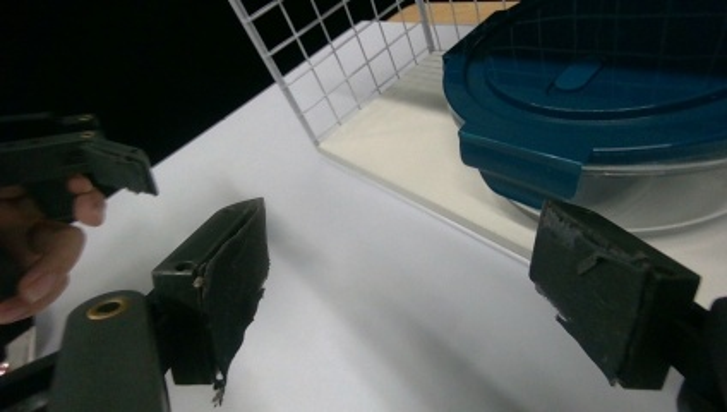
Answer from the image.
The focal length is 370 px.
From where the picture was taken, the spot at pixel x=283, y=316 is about 224 millimetres away.
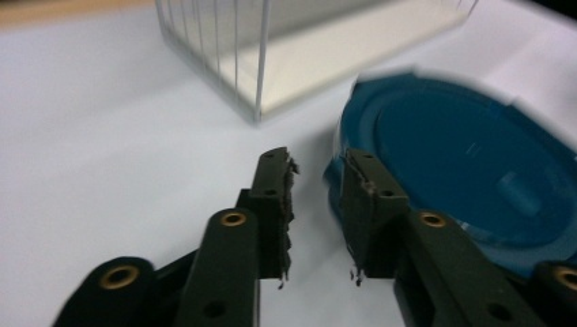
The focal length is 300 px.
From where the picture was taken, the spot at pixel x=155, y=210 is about 187 millimetres away.
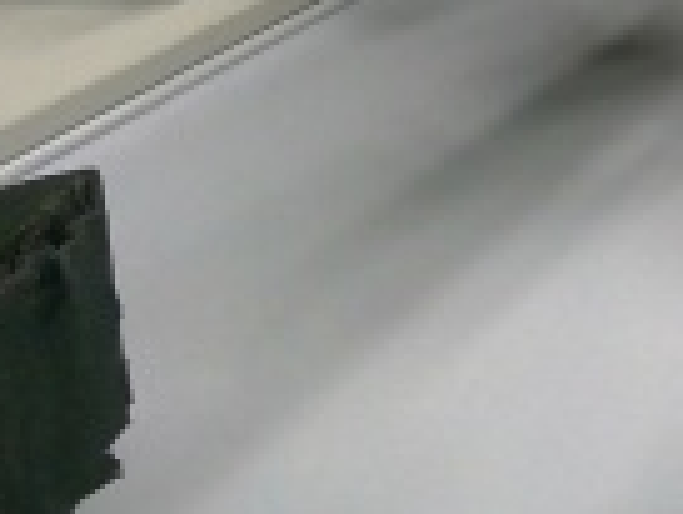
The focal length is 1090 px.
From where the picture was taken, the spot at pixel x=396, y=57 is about 288 millimetres away.
